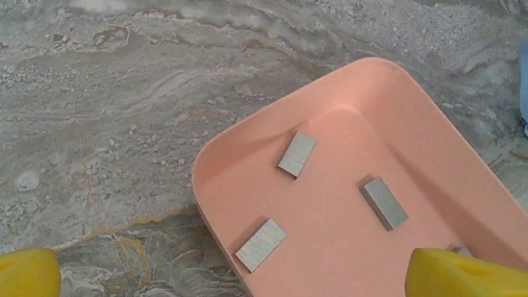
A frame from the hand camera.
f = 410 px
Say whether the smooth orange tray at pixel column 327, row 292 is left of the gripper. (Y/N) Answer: N
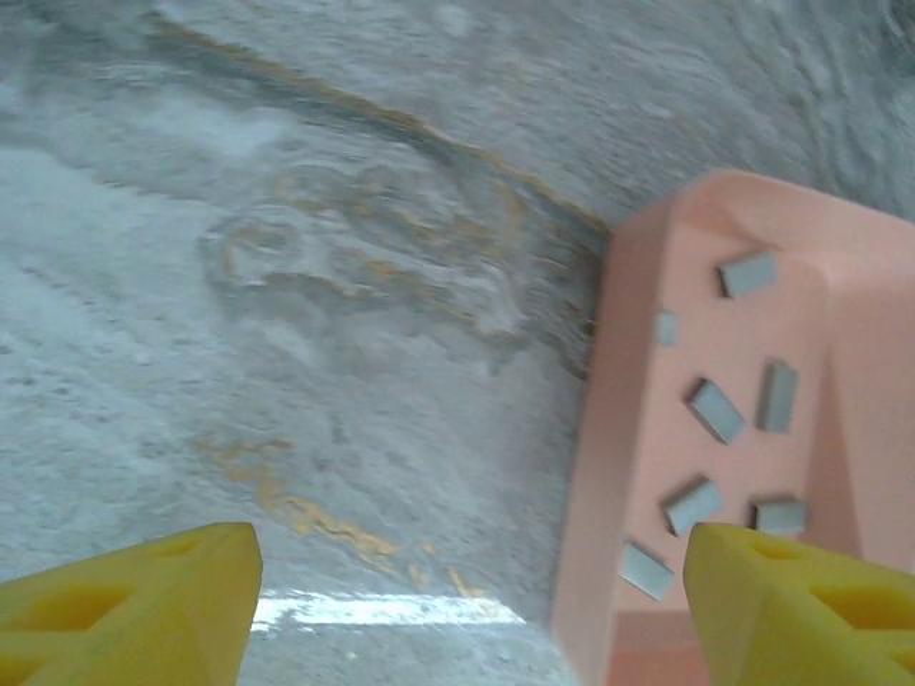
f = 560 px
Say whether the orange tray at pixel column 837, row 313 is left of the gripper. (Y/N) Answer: N
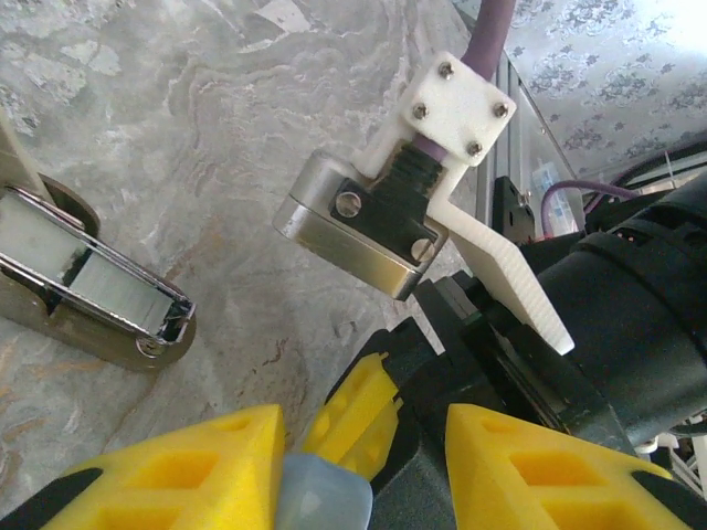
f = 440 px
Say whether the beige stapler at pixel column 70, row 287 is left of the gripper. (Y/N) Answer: Y
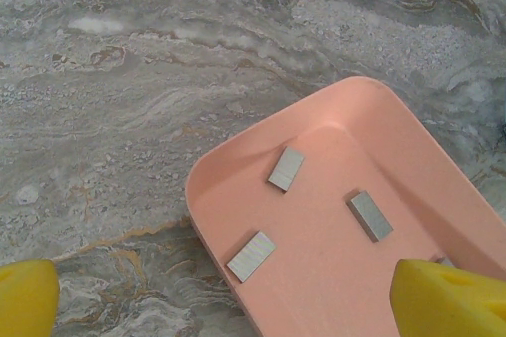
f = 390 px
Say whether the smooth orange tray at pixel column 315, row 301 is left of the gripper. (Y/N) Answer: N
